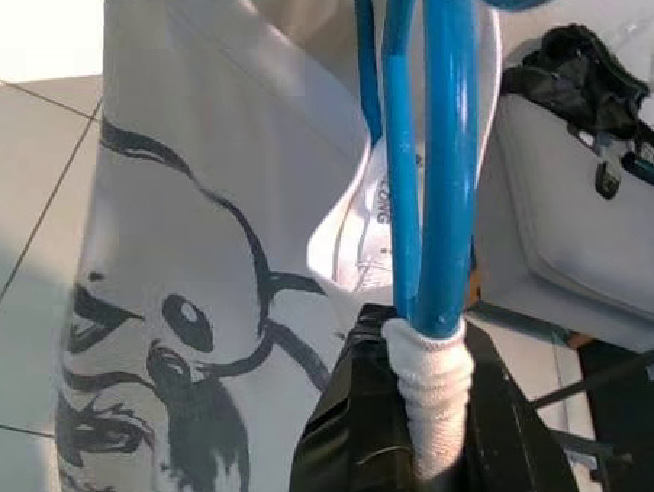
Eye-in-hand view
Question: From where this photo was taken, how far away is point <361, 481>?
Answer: 63 millimeters, roughly.

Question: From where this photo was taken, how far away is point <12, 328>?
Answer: 768 millimeters, roughly.

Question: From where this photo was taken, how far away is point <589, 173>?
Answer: 1008 millimeters, roughly.

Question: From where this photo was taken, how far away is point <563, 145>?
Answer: 1018 millimeters, roughly.

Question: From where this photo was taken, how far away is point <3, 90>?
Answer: 928 millimeters, roughly.

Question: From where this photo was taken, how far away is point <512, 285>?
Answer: 955 millimeters, roughly.

